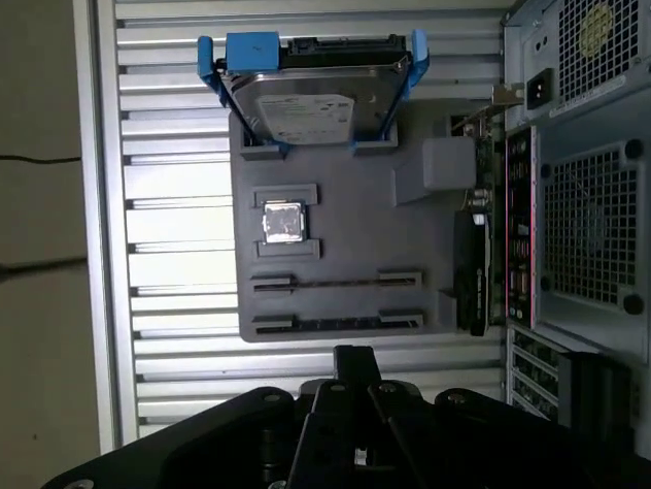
The surface at 164,228 is how far from the camera? I need it in millimeters. Somewhere near 363 millimetres.
Is it the surface at 391,327 or the surface at 54,468 that's closer to the camera? The nearer one is the surface at 391,327.
As seen in the photo, which lies farther from the camera: the surface at 20,405 or the surface at 253,196? Farther: the surface at 20,405
600 millimetres — is the surface at 164,181 closer than that to the camera? Yes
Let me check the distance from the surface at 391,327 to the surface at 628,117. I need it in millimeters. ~217 millimetres
